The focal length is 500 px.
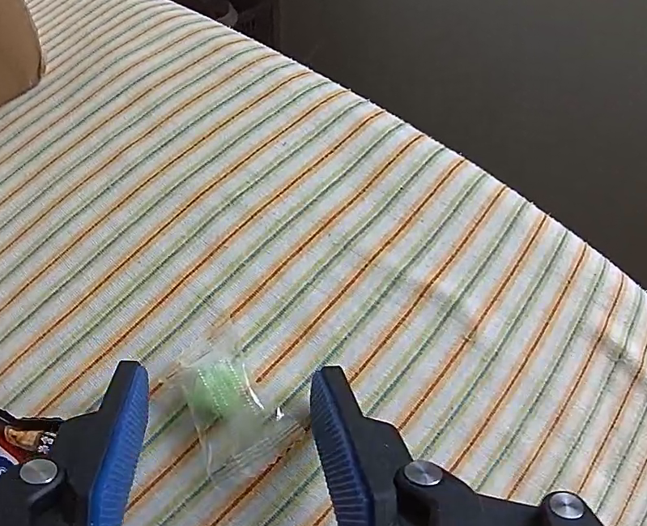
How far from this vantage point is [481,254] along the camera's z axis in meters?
0.159

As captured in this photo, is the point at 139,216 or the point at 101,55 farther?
the point at 101,55

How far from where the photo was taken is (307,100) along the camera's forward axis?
19.0 centimetres

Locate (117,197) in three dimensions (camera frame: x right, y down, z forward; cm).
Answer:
(-7.0, -2.3, 16.0)

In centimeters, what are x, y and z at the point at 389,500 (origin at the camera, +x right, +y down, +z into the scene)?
(1.3, 4.0, 7.8)

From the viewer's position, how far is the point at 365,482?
8.1 cm

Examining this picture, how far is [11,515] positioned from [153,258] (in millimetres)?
100

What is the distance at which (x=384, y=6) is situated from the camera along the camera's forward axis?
564mm

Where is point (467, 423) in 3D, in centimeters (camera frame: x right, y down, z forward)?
(4.2, 4.4, 13.1)

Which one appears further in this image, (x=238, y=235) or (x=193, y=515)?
(x=238, y=235)

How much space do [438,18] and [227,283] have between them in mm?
505

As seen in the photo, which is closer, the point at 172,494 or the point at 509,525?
the point at 509,525

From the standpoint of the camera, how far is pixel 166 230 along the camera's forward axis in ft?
0.508

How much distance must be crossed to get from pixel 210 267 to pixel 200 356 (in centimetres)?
2.8

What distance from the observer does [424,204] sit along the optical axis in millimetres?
167

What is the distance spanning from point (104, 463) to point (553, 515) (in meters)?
0.080

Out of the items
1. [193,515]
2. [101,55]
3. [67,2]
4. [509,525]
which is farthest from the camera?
[67,2]

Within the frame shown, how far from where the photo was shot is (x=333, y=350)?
13.9 cm

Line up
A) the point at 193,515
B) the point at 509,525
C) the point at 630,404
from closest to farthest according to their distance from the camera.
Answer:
the point at 509,525
the point at 193,515
the point at 630,404

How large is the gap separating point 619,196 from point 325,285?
0.516 meters

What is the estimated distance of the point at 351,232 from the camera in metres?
0.160

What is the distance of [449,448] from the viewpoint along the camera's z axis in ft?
0.418

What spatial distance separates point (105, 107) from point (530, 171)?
1.758 feet
